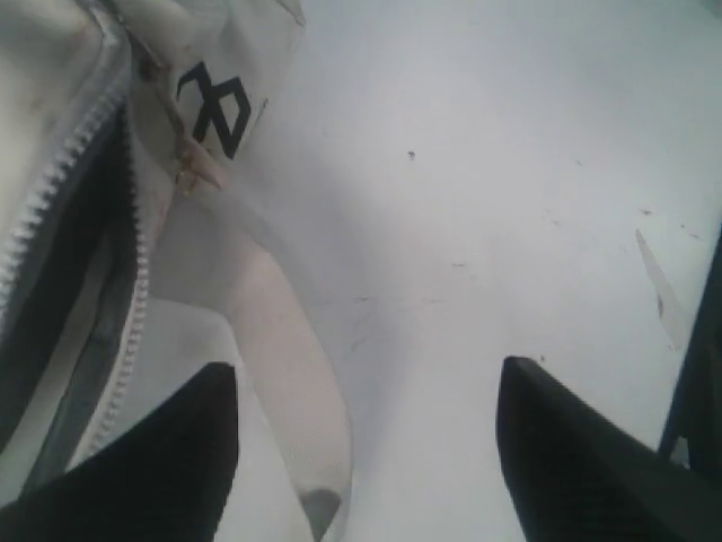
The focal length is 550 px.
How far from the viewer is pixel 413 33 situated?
1.097ft

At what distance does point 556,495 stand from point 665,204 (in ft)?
0.94

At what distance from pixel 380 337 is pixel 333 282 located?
3.5 cm

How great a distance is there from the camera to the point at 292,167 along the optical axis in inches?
11.44

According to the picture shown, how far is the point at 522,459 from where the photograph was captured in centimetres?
10.4

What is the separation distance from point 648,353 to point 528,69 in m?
0.17

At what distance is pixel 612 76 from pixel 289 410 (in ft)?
0.93

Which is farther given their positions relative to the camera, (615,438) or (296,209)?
(296,209)

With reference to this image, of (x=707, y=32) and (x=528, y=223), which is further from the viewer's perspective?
(x=707, y=32)

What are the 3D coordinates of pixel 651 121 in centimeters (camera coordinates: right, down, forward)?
(18.2, -7.7, 34.9)

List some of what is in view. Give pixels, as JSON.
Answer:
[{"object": "strap", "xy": [288, 351]}, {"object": "logo", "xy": [216, 107]}]

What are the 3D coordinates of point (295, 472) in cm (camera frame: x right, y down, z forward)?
(-2.6, 9.2, 22.7)

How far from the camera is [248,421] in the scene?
0.23 meters

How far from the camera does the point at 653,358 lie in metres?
0.29

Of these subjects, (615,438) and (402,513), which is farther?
(402,513)

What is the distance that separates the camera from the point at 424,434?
24.6cm

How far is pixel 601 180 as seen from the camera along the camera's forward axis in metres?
0.32

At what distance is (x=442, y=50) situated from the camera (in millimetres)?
329
